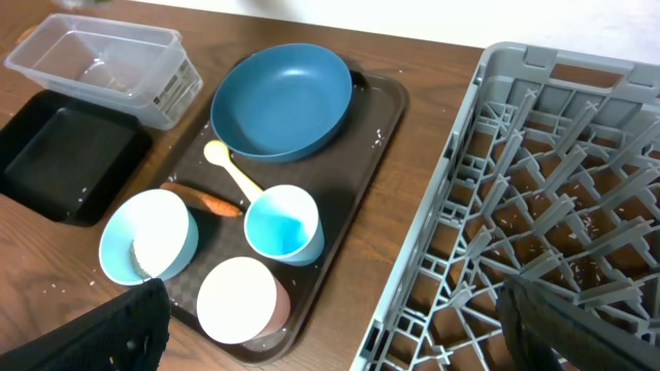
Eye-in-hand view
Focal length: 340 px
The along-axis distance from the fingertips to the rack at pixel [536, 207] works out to 25.0 cm.
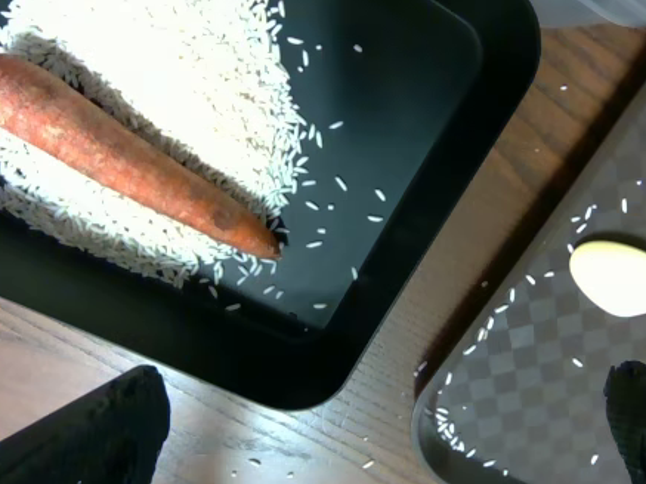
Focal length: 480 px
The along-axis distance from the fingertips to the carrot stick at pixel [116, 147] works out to 10.3 cm.
